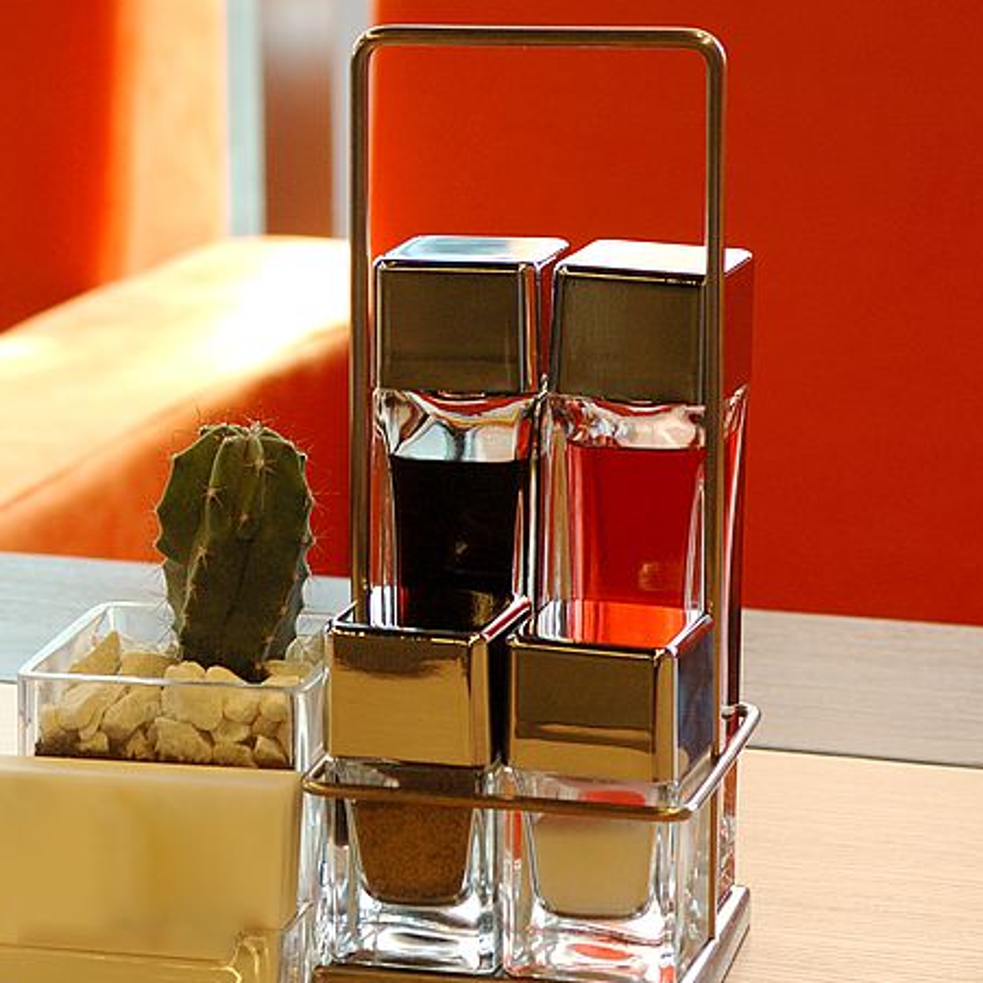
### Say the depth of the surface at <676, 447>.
That's 88.4 cm.

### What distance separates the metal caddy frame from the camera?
94.0 cm or so.

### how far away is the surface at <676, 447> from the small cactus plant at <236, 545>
~11.3 cm

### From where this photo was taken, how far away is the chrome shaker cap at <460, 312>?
Its depth is about 87.8 cm.

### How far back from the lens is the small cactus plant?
Depth: 92.8 cm.

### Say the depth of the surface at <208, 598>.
About 93.1 cm.

